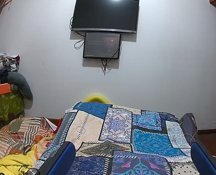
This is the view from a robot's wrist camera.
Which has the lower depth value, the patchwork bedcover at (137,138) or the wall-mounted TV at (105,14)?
the patchwork bedcover

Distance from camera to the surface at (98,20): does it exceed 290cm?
no

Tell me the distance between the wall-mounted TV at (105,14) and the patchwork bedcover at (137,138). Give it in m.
1.319m

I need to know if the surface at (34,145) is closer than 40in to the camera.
yes

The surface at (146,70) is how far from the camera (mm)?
1560mm

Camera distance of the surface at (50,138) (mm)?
704mm

